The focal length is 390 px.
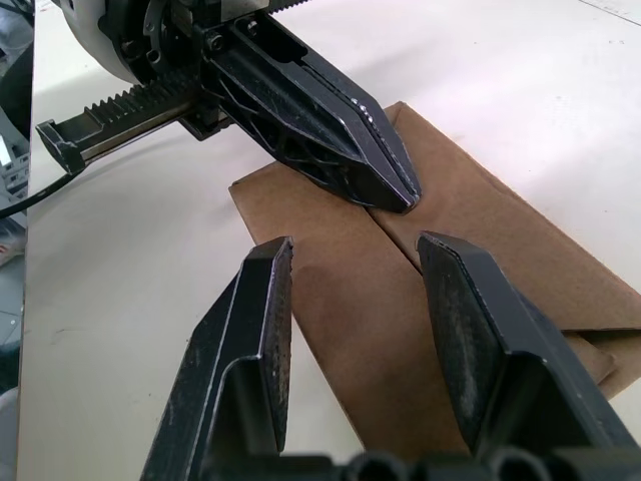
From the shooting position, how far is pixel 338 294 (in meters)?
0.103

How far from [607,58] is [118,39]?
0.247 metres

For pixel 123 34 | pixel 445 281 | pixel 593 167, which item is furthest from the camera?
pixel 593 167

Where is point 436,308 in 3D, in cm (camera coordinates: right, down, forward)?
(2.6, 1.6, 8.8)

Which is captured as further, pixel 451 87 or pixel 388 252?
pixel 451 87

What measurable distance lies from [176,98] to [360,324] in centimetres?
8.9

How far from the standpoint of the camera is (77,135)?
109 millimetres

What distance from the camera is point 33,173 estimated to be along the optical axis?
26.6 centimetres

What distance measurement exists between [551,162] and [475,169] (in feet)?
0.299

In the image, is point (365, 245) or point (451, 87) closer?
point (365, 245)

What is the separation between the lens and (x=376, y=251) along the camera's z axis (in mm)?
108

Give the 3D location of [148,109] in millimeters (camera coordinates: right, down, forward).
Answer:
(-52, -39, 119)

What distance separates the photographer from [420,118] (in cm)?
13.8

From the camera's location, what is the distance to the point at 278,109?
0.110m

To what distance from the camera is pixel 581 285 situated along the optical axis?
0.299 feet

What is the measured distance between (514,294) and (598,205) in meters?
0.135

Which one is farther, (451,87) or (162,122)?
(451,87)

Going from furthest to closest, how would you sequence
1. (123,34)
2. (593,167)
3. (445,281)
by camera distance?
(593,167), (123,34), (445,281)

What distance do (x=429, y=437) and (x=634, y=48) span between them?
25.3 centimetres

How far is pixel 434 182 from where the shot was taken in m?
0.121

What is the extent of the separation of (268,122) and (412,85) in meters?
0.152

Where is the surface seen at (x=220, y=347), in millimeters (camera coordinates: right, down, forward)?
(-16, 17, 62)

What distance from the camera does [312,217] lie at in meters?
0.119
